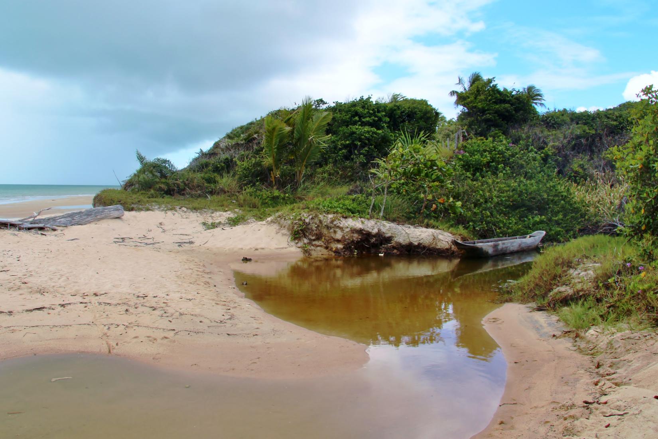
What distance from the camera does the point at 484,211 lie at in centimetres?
1323

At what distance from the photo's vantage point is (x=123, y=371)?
12.2 feet

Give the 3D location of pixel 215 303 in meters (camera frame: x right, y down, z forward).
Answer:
(-1.65, 1.21, 5.72)

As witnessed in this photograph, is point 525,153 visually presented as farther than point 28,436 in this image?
Yes

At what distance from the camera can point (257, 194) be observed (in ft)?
48.9

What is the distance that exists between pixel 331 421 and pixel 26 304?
163 inches

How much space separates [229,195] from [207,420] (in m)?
12.9

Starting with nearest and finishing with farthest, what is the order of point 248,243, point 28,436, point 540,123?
point 28,436 < point 248,243 < point 540,123

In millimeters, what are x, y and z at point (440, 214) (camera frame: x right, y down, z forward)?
(3723, -153, 13117)

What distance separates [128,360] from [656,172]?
6570 millimetres

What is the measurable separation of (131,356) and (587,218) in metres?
14.7

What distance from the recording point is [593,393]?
3268 millimetres

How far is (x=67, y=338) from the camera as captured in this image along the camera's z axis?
13.8 ft

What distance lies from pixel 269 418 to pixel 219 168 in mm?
15660

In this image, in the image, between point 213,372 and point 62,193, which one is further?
point 62,193

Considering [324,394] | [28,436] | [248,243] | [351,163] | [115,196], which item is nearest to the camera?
[28,436]

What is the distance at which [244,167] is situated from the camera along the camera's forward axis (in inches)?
643

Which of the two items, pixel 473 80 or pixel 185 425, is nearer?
pixel 185 425

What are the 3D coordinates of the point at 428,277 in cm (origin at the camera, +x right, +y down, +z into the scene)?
(228, 134, 905)

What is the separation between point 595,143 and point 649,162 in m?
17.5

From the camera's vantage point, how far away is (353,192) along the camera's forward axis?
15609 millimetres

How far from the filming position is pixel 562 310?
5.43m

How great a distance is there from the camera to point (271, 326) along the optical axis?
5.11 meters
